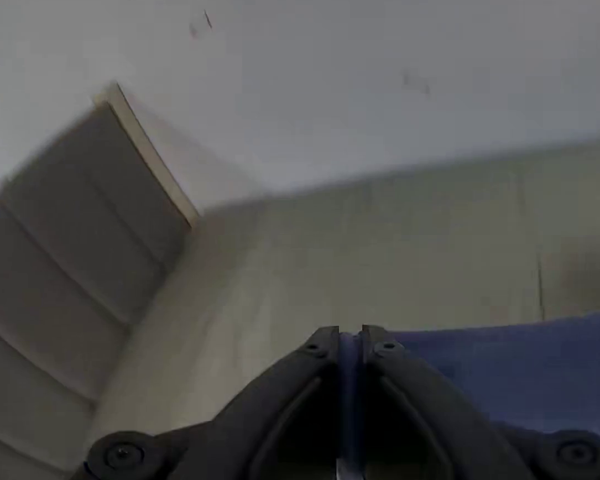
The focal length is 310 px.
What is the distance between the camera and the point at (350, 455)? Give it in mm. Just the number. 90
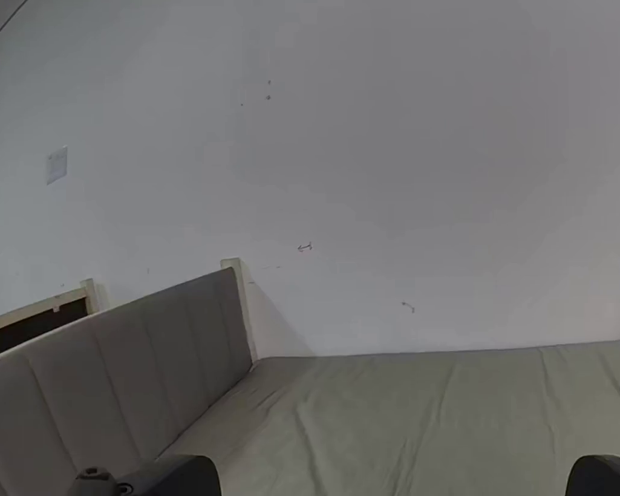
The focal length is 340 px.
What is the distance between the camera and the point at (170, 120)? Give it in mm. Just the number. 1304
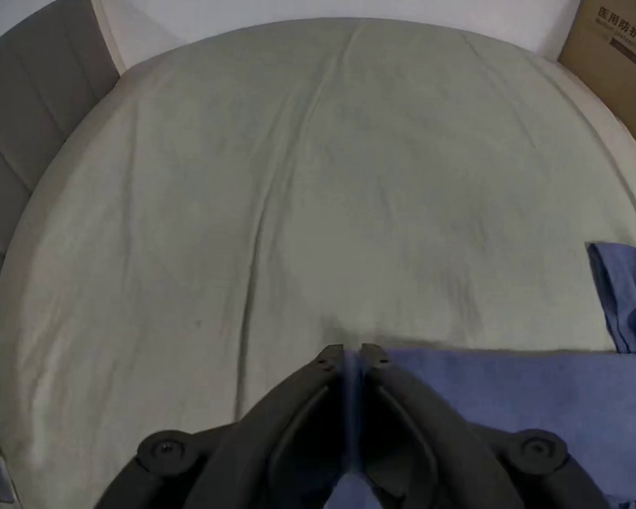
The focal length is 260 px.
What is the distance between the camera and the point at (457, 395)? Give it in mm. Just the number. 122
